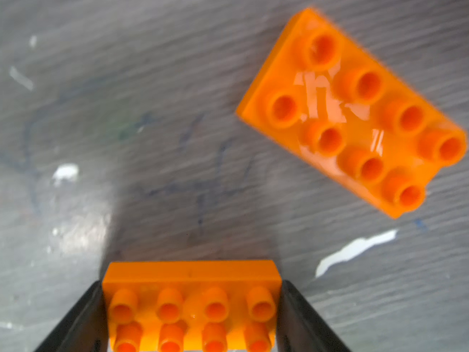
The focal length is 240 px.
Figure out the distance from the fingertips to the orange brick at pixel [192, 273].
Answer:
16 mm.
